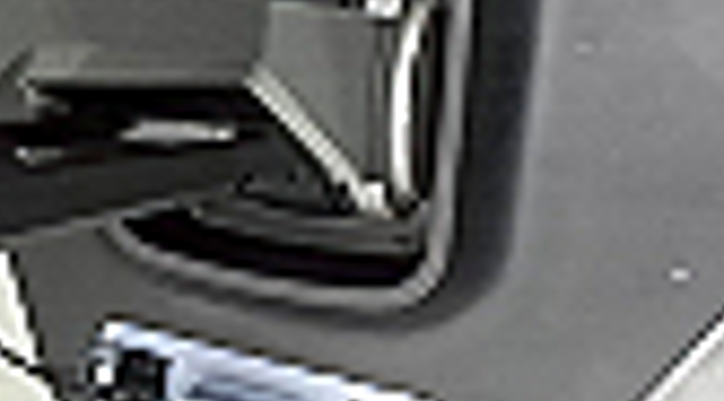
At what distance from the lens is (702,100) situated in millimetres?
376

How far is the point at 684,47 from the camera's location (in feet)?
1.238

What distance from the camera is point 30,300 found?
1.721ft

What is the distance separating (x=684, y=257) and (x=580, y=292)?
0.048m

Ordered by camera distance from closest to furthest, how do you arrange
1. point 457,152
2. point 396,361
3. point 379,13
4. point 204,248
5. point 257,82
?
1. point 257,82
2. point 379,13
3. point 457,152
4. point 396,361
5. point 204,248

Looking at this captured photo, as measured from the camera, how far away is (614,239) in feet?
1.267

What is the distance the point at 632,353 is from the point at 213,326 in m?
0.230

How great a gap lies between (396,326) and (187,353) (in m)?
0.138

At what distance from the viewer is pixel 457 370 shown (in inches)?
16.24

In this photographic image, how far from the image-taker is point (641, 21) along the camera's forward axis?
1.253ft

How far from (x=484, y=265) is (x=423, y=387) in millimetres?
73

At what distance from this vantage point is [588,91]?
1.272ft

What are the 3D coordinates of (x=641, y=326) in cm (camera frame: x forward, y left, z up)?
(38.4, -12.7, -5.7)

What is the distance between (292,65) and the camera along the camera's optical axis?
30.0 cm

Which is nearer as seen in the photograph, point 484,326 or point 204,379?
point 484,326

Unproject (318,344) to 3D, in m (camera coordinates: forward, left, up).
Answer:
(0.442, 0.025, -0.079)

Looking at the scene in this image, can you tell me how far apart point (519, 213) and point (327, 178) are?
0.326 ft

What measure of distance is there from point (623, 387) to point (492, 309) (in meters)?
0.067

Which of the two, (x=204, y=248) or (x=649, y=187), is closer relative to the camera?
(x=649, y=187)

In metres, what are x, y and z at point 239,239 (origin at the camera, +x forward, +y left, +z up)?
(0.480, 0.075, -0.024)

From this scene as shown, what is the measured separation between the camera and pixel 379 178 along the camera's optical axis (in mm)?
357

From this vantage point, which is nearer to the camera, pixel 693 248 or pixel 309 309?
pixel 693 248

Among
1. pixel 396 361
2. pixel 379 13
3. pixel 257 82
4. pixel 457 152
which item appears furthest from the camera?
pixel 396 361
